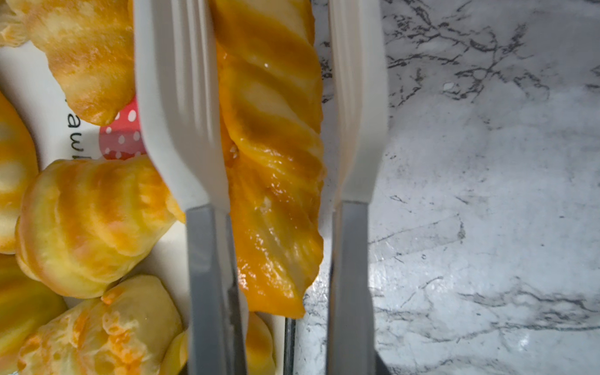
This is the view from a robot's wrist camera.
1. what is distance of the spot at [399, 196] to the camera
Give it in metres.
0.159
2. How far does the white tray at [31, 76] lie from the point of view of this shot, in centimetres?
19.1
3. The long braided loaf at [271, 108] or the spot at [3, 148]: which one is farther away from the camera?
spot at [3, 148]
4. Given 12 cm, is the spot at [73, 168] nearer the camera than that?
no
